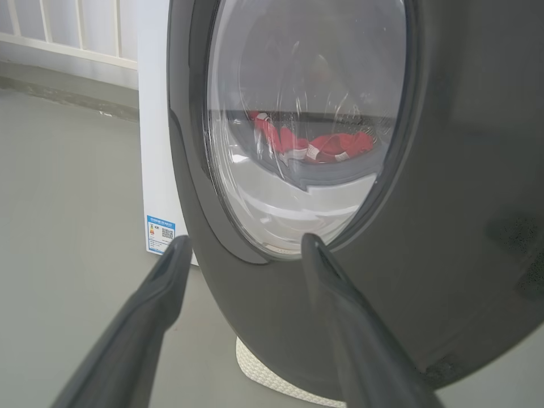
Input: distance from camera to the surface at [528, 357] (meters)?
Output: 0.737 meters
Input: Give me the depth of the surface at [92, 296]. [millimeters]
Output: 564 millimeters
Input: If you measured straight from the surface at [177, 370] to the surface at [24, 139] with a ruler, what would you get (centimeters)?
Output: 111.6 centimeters
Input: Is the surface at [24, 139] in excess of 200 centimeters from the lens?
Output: no
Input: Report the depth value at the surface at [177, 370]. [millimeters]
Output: 493 millimeters
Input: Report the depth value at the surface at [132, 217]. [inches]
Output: 31.0 inches
